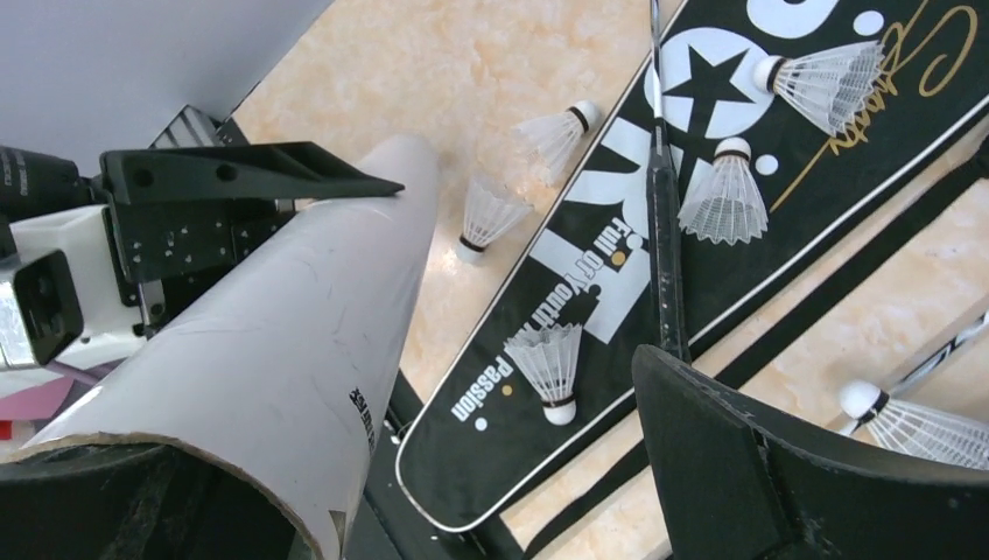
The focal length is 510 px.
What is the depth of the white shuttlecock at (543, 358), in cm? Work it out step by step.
Real size: about 7.0 cm
Opposite edges: (543, 328), (543, 412)
Size in pixels = 412 - 328 = 84 px
Depth = focal length * real size / size in pixels = 510 * 7.0 / 84 = 42.5 cm
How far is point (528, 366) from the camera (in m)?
0.399
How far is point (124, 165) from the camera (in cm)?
20.8
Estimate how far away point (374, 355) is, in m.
0.145
